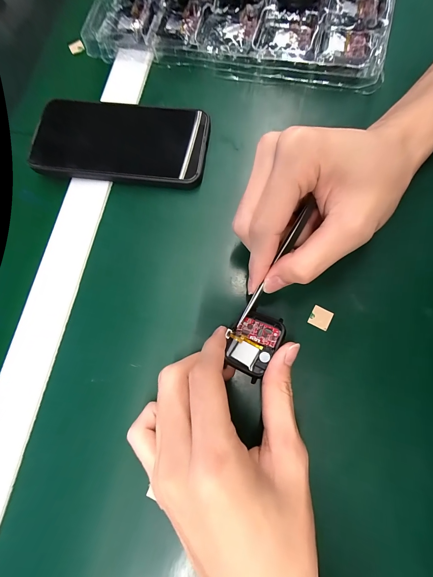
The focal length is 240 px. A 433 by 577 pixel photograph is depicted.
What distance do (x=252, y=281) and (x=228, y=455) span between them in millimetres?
104

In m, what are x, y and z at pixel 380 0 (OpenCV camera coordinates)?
(0.156, -0.275, 0.233)

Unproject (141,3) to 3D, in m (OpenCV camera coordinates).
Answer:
(-0.078, -0.293, 0.251)

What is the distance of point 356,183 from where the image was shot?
0.464 ft

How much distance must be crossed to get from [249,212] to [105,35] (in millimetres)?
268

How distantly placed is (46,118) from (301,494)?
351 mm

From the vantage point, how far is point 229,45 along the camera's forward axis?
228 mm

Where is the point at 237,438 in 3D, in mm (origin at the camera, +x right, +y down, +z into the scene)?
(10, 74, 120)

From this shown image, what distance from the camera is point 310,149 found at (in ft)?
0.416

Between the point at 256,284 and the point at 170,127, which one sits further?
the point at 170,127

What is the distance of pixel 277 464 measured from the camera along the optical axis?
0.429 feet

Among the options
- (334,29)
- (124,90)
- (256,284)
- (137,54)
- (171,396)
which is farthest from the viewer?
(124,90)

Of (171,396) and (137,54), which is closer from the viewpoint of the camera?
(171,396)

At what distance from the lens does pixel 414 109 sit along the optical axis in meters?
0.160

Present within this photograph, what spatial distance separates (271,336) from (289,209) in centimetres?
8.6

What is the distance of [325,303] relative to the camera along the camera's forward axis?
0.191m

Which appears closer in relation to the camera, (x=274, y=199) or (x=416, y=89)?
(x=274, y=199)

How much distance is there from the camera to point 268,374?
0.154 metres

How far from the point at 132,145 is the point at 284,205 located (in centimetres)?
18.1

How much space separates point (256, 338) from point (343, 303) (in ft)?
0.247

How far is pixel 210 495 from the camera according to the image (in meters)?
0.103

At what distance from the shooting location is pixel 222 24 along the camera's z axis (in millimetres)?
235

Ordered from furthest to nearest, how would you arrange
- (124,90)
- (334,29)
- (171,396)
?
(124,90)
(334,29)
(171,396)
